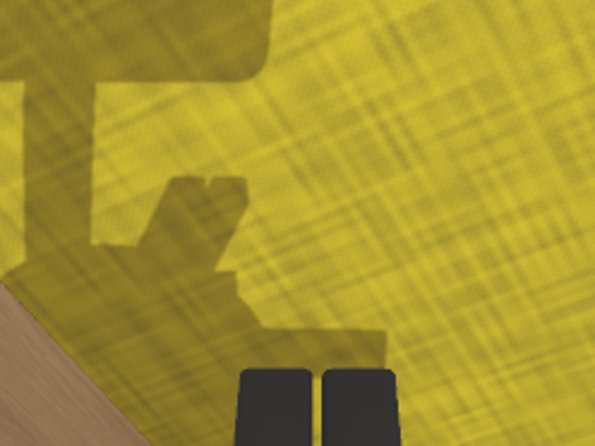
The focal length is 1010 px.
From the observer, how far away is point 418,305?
0.276m

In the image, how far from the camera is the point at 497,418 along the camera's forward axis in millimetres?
301

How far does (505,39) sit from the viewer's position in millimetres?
225

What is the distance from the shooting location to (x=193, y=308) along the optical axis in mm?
280
